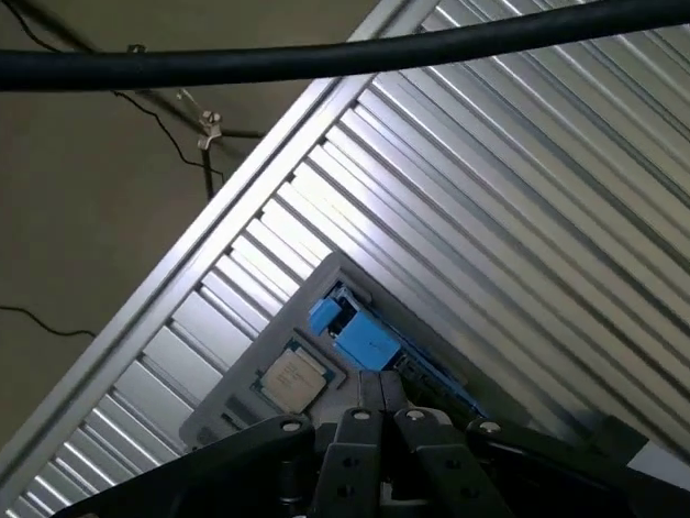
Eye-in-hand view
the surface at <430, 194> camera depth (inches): 14.2
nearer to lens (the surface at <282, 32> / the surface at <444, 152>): surface at <444, 152>
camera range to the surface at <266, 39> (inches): 48.1
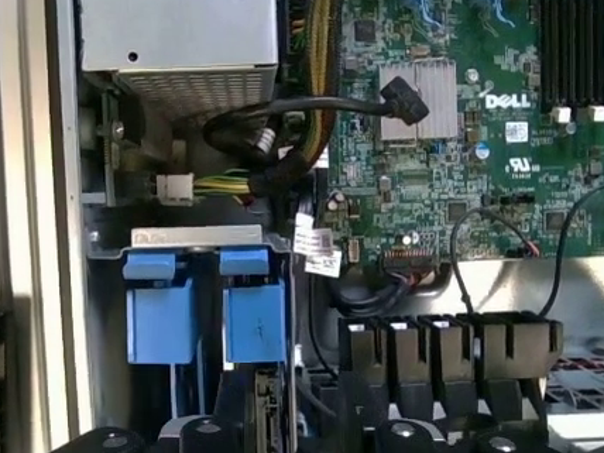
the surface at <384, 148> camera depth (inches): 13.0
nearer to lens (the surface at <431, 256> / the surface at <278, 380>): surface at <278, 380>
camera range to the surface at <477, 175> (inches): 13.3
